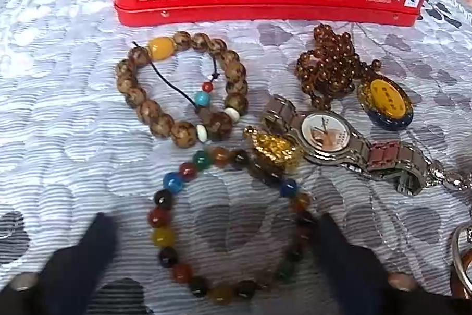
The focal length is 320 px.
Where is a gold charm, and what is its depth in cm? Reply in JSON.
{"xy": [274, 147], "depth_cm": 13.9}
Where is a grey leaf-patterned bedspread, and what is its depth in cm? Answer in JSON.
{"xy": [20, 140], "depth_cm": 14.1}
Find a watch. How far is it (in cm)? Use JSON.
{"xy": [326, 137], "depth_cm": 14.0}
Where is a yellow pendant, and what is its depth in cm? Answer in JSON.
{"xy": [161, 48], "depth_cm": 17.4}
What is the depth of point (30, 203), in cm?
12.1
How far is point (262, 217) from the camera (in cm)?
12.3
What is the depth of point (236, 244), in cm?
11.6
